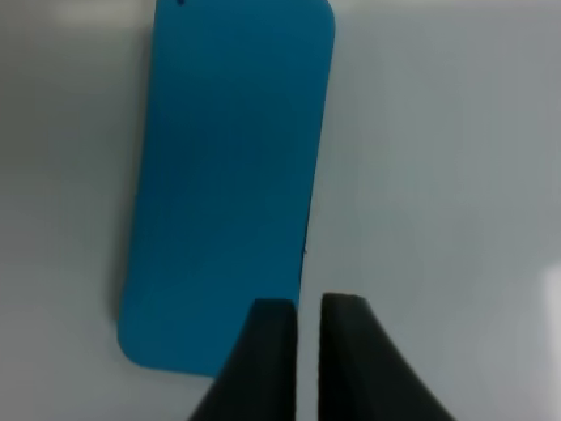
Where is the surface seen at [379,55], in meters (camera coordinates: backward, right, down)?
(-0.240, 0.030, -0.047)

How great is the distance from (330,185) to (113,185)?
66 millimetres

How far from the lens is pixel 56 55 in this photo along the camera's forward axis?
24.2cm

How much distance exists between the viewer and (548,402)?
0.816 ft

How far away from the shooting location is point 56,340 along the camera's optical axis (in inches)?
9.77

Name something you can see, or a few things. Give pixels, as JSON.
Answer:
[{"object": "eraser", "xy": [228, 175]}]

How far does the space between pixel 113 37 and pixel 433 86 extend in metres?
0.098

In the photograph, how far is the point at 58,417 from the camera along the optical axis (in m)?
0.250

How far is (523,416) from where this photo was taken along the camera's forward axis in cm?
24.8

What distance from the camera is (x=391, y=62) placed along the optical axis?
0.239 m

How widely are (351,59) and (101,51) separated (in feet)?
0.249

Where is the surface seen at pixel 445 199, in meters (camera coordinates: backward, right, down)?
(-0.241, 0.050, -0.003)

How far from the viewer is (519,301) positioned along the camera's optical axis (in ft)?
0.800

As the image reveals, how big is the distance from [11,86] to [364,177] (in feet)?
0.364

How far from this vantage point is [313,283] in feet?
0.812
